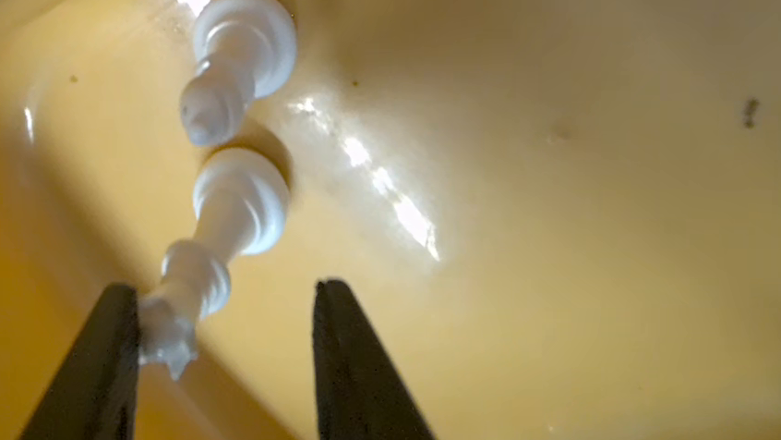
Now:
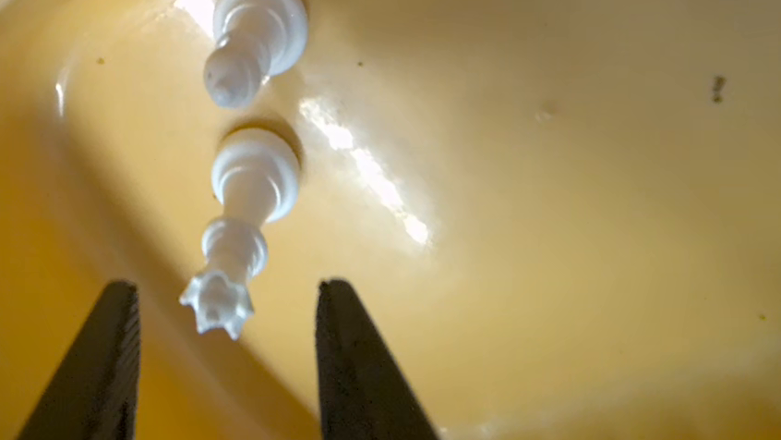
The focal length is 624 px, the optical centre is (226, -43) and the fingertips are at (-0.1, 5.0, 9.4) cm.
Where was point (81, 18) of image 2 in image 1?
[51, 32]
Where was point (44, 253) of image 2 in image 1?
[15, 285]
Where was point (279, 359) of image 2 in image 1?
[271, 389]
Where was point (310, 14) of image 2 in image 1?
[300, 31]
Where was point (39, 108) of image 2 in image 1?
[6, 132]
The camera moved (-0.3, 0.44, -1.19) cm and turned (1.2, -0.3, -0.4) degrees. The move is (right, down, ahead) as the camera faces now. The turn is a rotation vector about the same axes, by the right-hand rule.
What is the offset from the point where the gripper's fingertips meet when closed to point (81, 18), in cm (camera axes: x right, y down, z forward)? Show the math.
In image 1: (51, 32)
Lens distortion: small
With the camera's turn undone = (51, 32) rotated by (-1.2, 0.3, 0.4) degrees = (53, 44)
Disparity in x = 53 - 81 = -28 px
Pixels from centre = 53 - 226 = -173 px
Depth = (focal length * move right - pixels from centre * move ahead) / disparity = (624 * (-0.3) - (-173) * (-1.19)) / (-28) = (-187.2 - 205.87) / (-28) = -393.07 / (-28) = 14.0 cm
Right of the camera = (x - centre x) * depth / focal length = (81 - 226) * 14.0 / 624 = -3.3 cm
Down from the camera = (y - centre y) * depth / focal length = (18 - (-43)) * 14.0 / 624 = 1.4 cm
From the fingertips = (right, down, depth) - fingertips = (-3.3, 1.4, 14.0) - (-0.1, 5.0, 9.4) = (-3.2, -3.6, 4.6) cm
Between the fingers? no
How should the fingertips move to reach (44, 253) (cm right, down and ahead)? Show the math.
In image 1: (15, 285)
Lens distortion: small
With the camera's turn undone = (15, 285) rotated by (-1.2, 0.3, 0.4) degrees = (14, 300)
Disparity in y = 300 - 253 = 47 px
Pixels from centre = 300 - (-43) = 343 px
Depth = (focal length * move down - pixels from centre * move ahead) / disparity = (624 * 0.44 - 343 * (-1.19)) / 47 = (274.56 - (-408.17)) / 47 = 682.73 / 47 = 14.5 cm
Right of the camera: about -4.2 cm
Down from the camera: about 6.5 cm
From the fingertips = (right, down, depth) - fingertips = (-4.2, 6.5, 14.5) - (-0.1, 5.0, 9.4) = (-4.1, 1.5, 5.1) cm
Between the fingers? no
